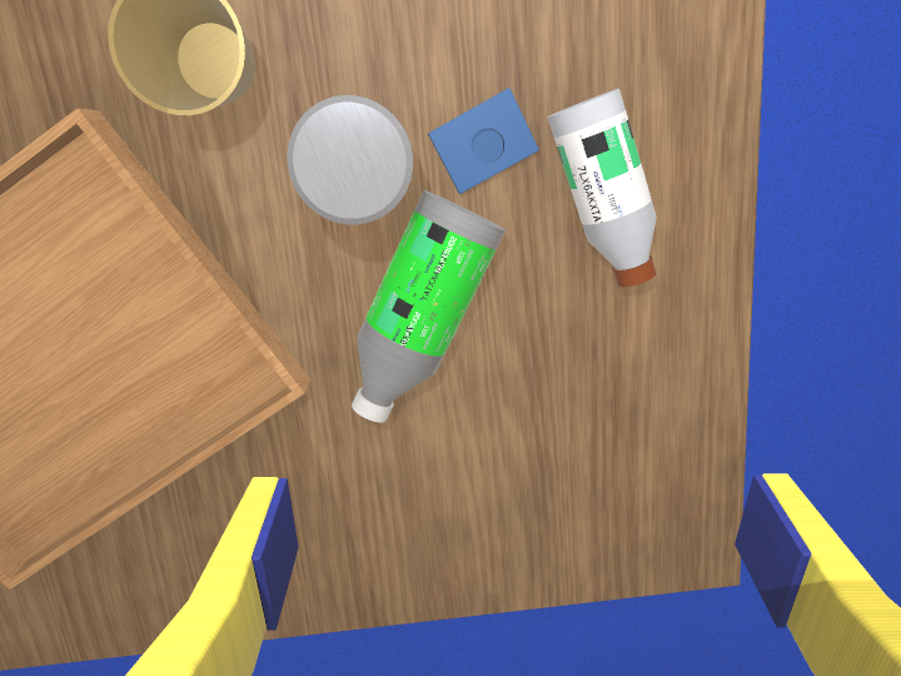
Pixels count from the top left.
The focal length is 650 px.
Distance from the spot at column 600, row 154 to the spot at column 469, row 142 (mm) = 96 mm
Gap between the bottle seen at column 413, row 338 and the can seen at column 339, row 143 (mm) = 12 mm
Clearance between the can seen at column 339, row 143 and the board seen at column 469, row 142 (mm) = 15 mm
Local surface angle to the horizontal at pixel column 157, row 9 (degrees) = 81°
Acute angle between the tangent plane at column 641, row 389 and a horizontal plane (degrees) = 0°
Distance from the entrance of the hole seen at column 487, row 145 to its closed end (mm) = 7 mm
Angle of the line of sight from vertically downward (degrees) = 17°
